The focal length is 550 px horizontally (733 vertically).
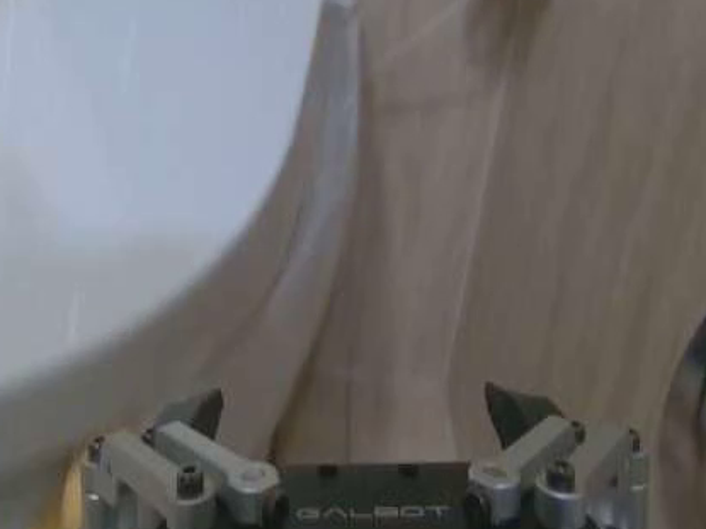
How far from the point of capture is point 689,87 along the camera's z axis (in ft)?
1.482

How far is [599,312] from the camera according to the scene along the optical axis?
58.2 centimetres

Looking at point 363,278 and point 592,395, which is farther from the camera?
point 363,278

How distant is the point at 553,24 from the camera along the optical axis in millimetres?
733

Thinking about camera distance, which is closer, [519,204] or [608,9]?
[608,9]

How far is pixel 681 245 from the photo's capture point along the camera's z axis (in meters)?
0.448

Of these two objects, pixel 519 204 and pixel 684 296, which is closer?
pixel 684 296

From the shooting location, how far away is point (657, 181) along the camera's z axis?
490 mm

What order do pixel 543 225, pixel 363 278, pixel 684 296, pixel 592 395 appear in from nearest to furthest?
pixel 684 296 < pixel 592 395 < pixel 543 225 < pixel 363 278

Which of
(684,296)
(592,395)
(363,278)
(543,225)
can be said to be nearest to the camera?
(684,296)

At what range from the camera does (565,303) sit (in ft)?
2.163

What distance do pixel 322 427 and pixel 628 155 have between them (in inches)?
23.42

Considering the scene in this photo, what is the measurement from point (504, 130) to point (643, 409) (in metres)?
0.467

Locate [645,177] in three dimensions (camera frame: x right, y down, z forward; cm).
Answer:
(26.8, -6.0, 51.0)

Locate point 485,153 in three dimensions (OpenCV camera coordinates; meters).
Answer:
(0.219, -0.139, 0.917)

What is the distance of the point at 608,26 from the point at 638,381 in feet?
0.967

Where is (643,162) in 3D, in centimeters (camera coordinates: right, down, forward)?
(26.9, -7.2, 51.5)

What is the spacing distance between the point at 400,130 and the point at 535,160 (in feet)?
0.762

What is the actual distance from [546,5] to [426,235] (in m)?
0.342

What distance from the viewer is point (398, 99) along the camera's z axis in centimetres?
89.5

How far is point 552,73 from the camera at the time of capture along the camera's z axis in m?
0.731

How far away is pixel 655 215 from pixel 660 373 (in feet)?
0.341

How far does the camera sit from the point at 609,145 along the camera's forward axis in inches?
22.84
